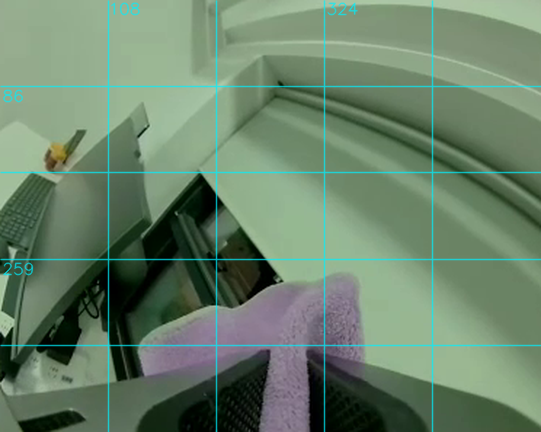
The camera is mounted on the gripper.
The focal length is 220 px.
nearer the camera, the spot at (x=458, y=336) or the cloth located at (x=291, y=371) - The cloth located at (x=291, y=371).
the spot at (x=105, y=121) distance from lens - 1403 mm.
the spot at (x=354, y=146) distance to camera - 726 mm.
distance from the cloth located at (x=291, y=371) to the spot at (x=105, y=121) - 1959 mm.
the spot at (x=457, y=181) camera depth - 490 mm.
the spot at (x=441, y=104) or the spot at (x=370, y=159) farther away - The spot at (x=370, y=159).
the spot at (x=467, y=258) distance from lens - 395 mm.
